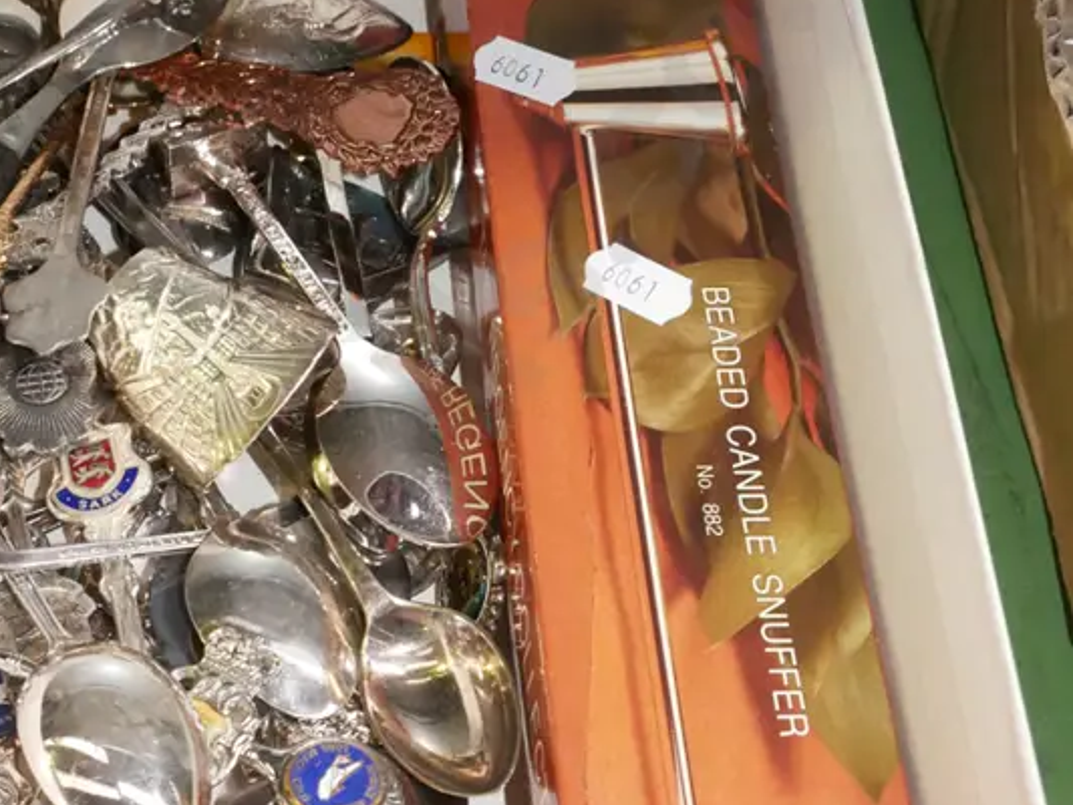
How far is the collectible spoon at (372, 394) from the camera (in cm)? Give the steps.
Opposite edges: (198, 163), (491, 460)
Physical size across the line of sight ~ 7.8 cm
Size in the image = sqrt((491 - 198)**2 + (460 - 163)**2) = 417 px
Focal length ~ 2140 px
Distance from the camera = focal length * physical size / size in the image = 2140 * 7.8 / 417 = 40.0 cm
